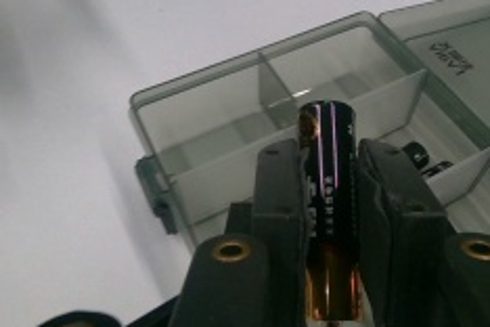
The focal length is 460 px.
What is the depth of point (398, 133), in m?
0.240
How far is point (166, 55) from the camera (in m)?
0.274
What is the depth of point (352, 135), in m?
0.110
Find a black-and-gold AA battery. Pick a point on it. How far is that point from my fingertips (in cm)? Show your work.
Where the fingertips would meet: at (324, 175), depth ≈ 11.2 cm
Black-and-gold AA battery: at (327, 141), depth ≈ 10.3 cm
Ahead = object depth - fingertip depth = 10.3 - 11.2 = -0.9 cm
Right of the fingertips ≈ 0.0 cm
Down from the fingertips ≈ -0.8 cm
Straight-line distance = √(ahead² + right² + down²) = √((-0.9)² + 0.0² + (-0.8)²) = 1.2 cm
